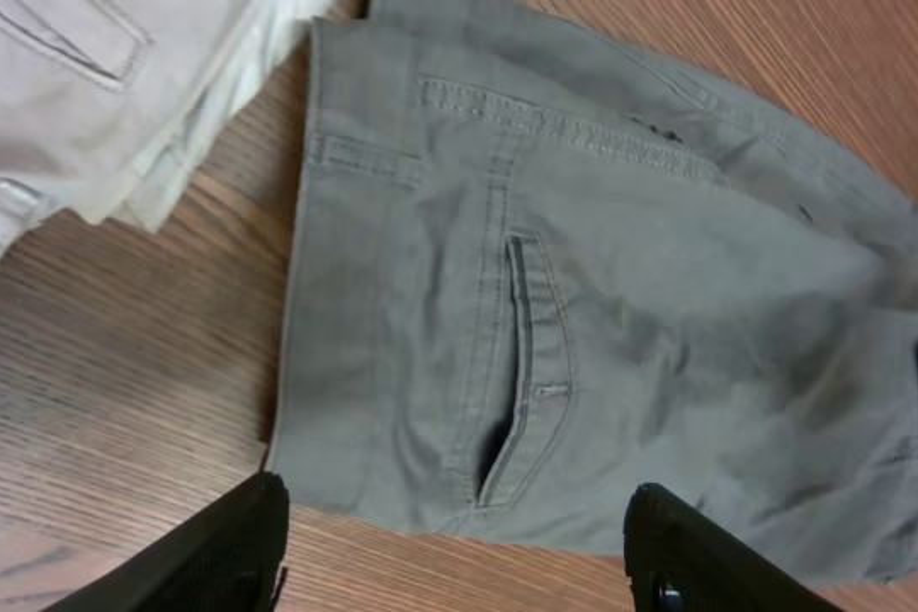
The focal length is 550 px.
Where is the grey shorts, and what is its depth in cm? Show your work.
Position in the image: (623, 288)
Edges: (607, 554), (671, 58)
Size in the image = sqrt((671 - 607)**2 + (554 - 58)**2) = 500 px
Physical size ~ 27.6 cm
Distance = focal length * physical size / size in the image = 550 * 27.6 / 500 = 30.4 cm
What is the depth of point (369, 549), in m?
0.284
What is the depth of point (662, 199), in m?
0.258
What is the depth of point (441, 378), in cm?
22.6
